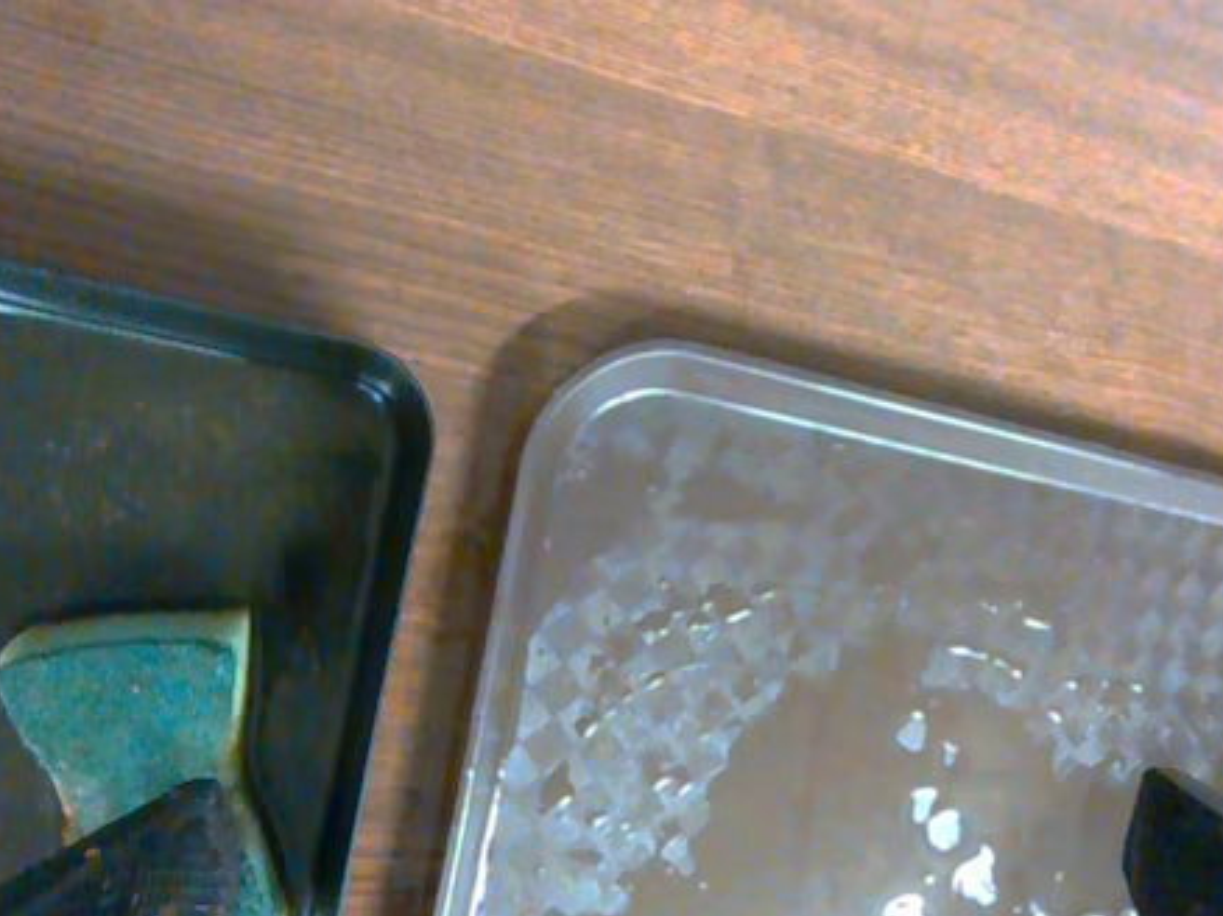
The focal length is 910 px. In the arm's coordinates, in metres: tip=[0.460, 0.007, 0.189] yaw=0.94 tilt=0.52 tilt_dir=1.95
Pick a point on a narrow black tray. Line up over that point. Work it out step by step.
Narrow black tray: at (87, 448)
Spot straight below the gripper: (501, 601)
Gap right in the picture ≈ -0.113 m
Gap up in the picture ≈ 0.045 m
Picture right, in the arm's axes = (cos(yaw), sin(yaw)) = (cos(0.94), sin(0.94)) = (0.590, 0.808)
Picture up, in the arm's axes = (-sin(yaw), cos(yaw)) = (-0.808, 0.590)
Move = gap right · picture right + gap up · picture up = -0.113 · (0.590, 0.808) + 0.045 · (-0.808, 0.590) = (-0.103, -0.065) m
Goal = tip + move = (0.460, 0.007) + (-0.103, -0.065) = (0.357, -0.058) m
Distance to move = √((-0.103)² + (-0.065)²) = 0.122 m
Lined up before moving (within 0.02 m)? 0.122 ≥ 0.02, so no
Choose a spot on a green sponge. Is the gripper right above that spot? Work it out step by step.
Green sponge: at (118, 685)
Spot straight below the gripper: (501, 601)
Gap right in the picture ≈ -0.098 m
Gap up in the picture ≈ -0.016 m
Picture right, in the arm's axes = (cos(yaw), sin(yaw)) = (cos(0.94), sin(0.94)) = (0.590, 0.808)
Picture up, in the arm's axes = (-sin(yaw), cos(yaw)) = (-0.808, 0.590)
Move = gap right · picture right + gap up · picture up = -0.098 · (0.590, 0.808) + (-0.016) · (-0.808, 0.590) = (-0.045, -0.089) m
Goal = tip + move = (0.460, 0.007) + (-0.045, -0.089) = (0.415, -0.082) m
Distance to move = √((-0.045)² + (-0.089)²) = 0.100 m
Lined up (within 0.02 m)? 0.100 ≥ 0.02, so no
